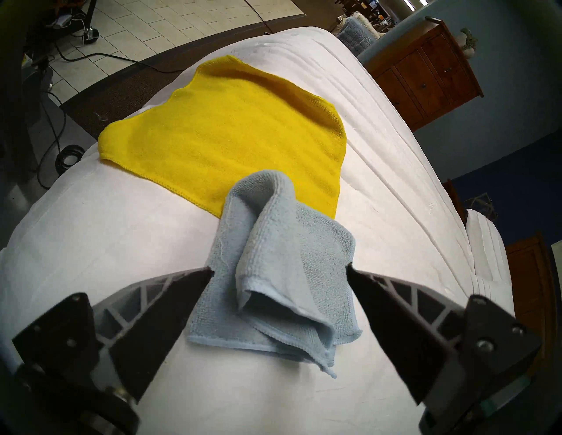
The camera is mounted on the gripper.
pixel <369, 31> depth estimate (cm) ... 297.8
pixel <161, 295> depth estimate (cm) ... 7.3
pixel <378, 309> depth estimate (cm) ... 8.3
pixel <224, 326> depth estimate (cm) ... 12.6
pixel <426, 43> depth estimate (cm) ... 114.5
